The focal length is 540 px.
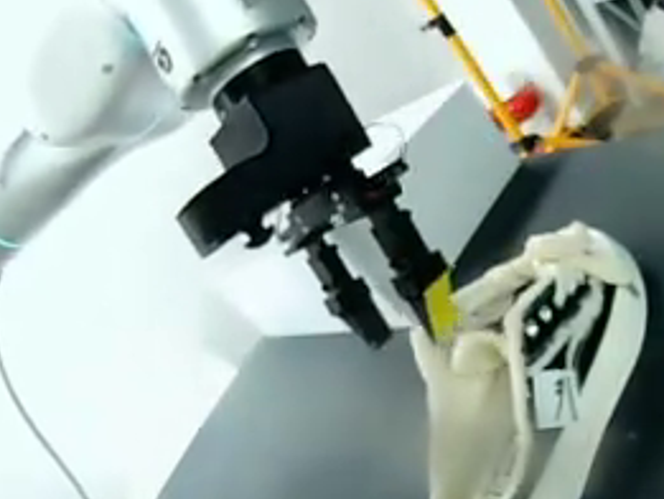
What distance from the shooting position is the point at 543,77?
222.9 cm

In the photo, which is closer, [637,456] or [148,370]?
[637,456]

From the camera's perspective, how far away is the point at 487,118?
66.3cm

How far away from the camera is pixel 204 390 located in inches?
62.56

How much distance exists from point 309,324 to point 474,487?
0.447 meters

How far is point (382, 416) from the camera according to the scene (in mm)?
480

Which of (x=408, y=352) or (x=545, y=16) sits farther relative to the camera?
(x=545, y=16)

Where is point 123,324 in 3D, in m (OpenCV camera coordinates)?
(-0.637, 0.183, 1.527)

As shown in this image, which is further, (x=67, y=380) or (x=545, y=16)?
(x=545, y=16)

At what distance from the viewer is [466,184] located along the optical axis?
0.630m

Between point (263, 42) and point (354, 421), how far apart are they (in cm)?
36.4

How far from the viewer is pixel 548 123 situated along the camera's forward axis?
229.6 centimetres

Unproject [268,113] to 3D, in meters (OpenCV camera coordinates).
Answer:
(-0.037, -0.072, 0.283)

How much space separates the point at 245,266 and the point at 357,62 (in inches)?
57.78

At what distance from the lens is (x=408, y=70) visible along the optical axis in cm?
205.2

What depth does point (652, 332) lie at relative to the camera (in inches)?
12.57

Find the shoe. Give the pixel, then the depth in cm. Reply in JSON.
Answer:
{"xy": [520, 406], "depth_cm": 27.3}

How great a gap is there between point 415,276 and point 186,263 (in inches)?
55.13
